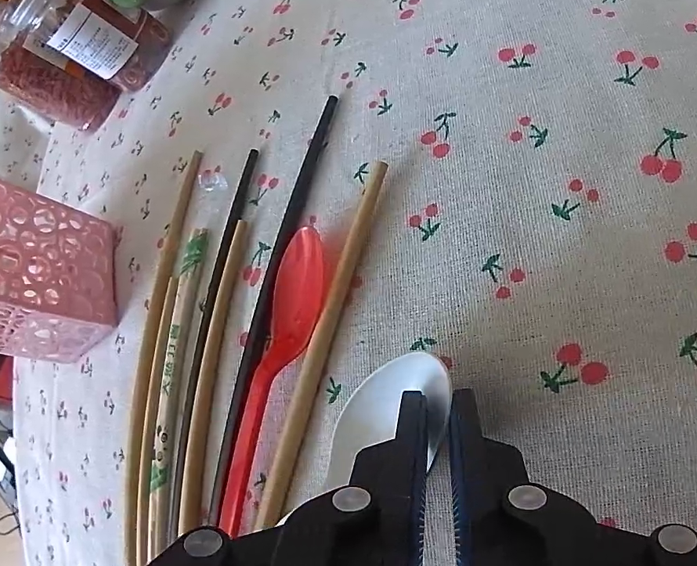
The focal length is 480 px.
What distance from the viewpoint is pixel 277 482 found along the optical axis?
0.497 feet

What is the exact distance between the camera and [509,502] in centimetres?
7.2

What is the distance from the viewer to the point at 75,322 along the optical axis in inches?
8.80

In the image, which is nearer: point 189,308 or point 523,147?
point 523,147

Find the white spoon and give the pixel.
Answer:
[389,389]

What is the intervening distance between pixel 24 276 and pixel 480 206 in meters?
0.213

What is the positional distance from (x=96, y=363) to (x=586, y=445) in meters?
0.251

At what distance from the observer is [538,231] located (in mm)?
128

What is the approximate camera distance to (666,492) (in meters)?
0.090

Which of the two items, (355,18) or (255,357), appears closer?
(255,357)

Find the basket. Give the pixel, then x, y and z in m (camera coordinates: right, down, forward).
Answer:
(27,279), at (-0.163, -0.001, 0.203)

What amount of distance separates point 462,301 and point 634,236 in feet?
0.171

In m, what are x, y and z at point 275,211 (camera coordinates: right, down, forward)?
(-0.030, -0.028, 0.190)

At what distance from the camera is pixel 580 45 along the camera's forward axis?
133 millimetres

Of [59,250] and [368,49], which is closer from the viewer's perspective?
[368,49]

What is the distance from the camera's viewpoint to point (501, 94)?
0.479 feet

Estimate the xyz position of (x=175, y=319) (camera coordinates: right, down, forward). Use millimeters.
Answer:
(-77, 16, 203)

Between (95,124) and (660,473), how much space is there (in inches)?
15.94

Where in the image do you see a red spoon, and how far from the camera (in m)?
[287, 293], 0.168 m

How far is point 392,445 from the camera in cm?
9.6
